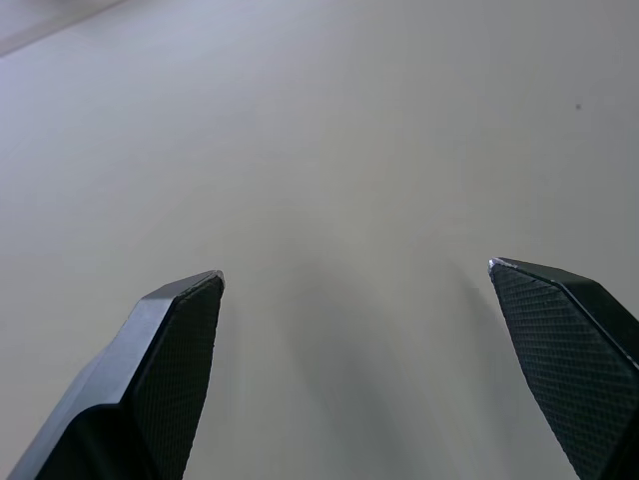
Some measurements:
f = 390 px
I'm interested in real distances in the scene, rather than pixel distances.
The distance from the spot at pixel (207, 325) to the spot at pixel (412, 301) is 7.2 cm.
The depth of the spot at pixel (198, 318) is 8.2 cm.
The z-distance from the camera to the spot at pixel (412, 301) is 13.3 cm.
The distance from the camera to the spot at pixel (207, 325) is 8.9 cm.
